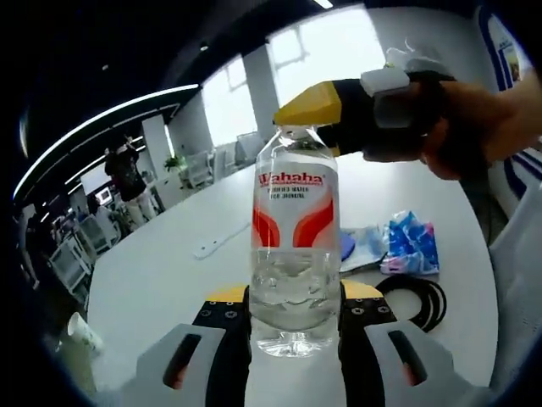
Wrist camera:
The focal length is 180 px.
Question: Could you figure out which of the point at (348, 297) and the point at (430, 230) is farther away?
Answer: The point at (430, 230).

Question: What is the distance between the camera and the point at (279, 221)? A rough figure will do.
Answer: 0.09 m.

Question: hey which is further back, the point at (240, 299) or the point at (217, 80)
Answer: The point at (217, 80).

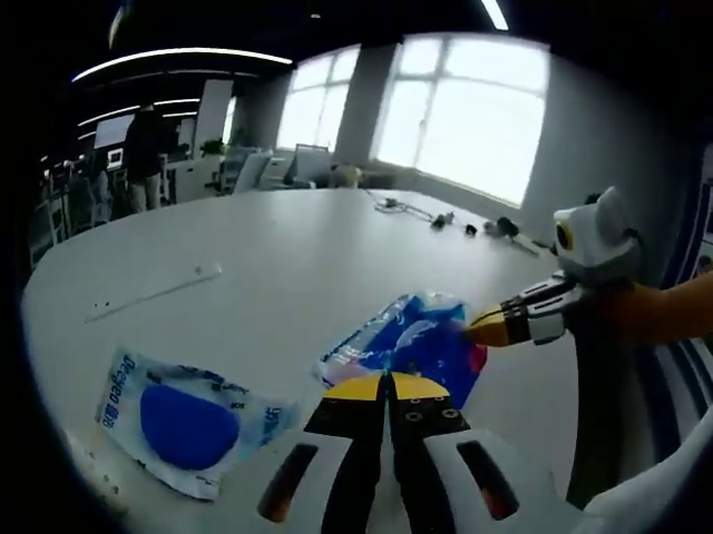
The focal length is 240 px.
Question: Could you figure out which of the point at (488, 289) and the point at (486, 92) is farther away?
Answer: The point at (486, 92).

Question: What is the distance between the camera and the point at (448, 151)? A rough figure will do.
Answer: 2.03 m.

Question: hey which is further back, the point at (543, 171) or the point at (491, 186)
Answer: The point at (491, 186).

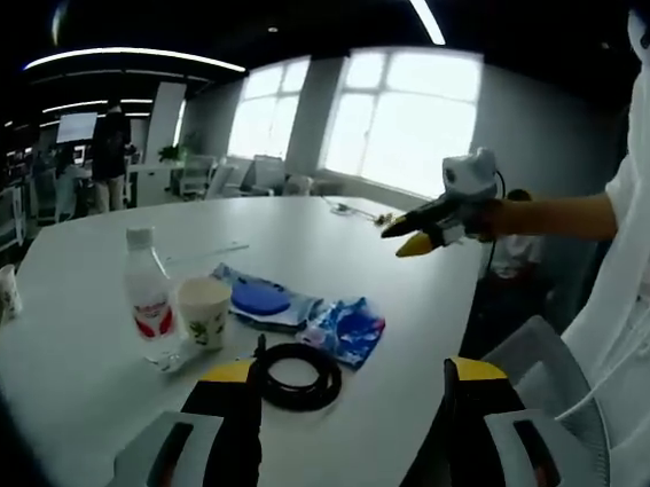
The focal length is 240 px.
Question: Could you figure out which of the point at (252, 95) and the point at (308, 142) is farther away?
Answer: The point at (252, 95).

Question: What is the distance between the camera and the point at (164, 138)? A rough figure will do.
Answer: 4.26 m.

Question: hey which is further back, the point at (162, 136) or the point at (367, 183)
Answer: The point at (162, 136).

